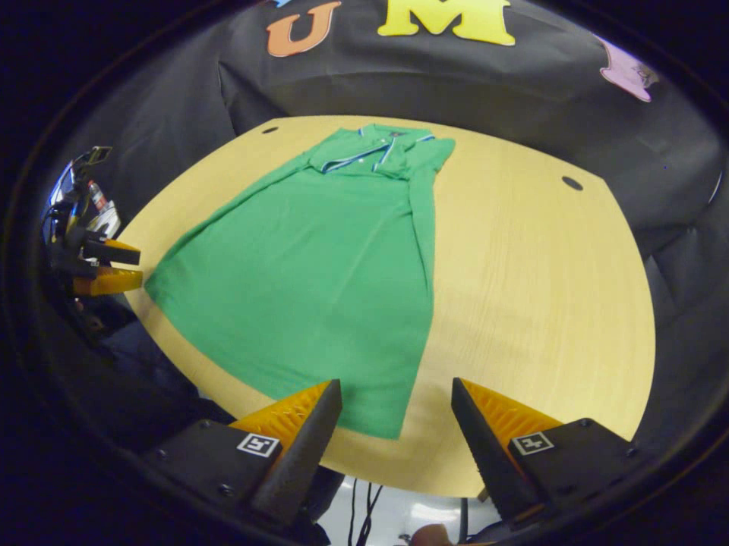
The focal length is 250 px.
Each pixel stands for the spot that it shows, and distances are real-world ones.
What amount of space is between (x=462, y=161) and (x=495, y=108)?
0.28 m

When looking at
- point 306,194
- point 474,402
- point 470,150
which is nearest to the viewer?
point 474,402

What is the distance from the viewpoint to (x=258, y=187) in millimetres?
378

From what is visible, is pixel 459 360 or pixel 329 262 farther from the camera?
pixel 329 262

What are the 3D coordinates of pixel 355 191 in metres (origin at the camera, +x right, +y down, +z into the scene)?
(-0.016, -0.136, 0.342)

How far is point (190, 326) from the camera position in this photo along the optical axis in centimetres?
23.1

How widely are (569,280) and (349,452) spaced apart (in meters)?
0.31

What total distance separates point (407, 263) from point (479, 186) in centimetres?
21.0

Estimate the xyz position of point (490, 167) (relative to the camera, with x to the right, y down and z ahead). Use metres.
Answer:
(0.229, -0.229, 0.370)

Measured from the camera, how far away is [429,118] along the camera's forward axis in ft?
1.75

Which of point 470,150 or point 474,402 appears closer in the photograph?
point 474,402

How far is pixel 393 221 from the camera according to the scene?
292mm

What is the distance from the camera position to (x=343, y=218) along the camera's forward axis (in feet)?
1.01

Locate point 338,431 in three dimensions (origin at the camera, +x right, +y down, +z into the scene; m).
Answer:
(-0.026, 0.146, 0.158)

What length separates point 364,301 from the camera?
230mm

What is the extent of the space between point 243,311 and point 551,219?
0.43 m

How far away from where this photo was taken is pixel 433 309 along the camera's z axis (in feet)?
0.71

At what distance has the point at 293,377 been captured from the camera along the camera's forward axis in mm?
191

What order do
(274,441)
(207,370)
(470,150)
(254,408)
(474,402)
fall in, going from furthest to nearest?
1. (470,150)
2. (207,370)
3. (254,408)
4. (474,402)
5. (274,441)

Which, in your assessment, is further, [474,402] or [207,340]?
[207,340]

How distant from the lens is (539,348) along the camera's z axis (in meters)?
0.17

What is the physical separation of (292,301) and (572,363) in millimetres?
294

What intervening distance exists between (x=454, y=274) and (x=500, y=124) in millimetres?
550
